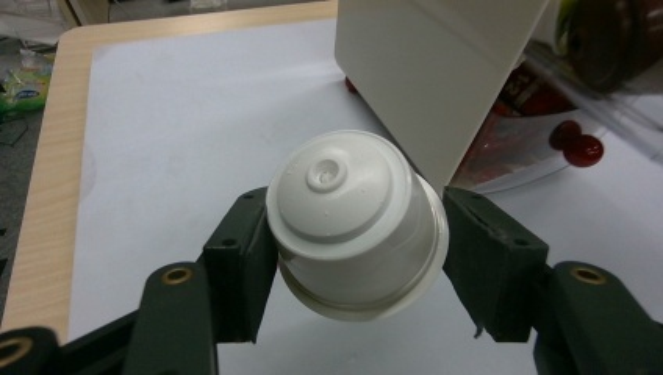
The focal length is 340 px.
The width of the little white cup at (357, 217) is four centimetres.
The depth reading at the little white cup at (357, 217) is seven centimetres.
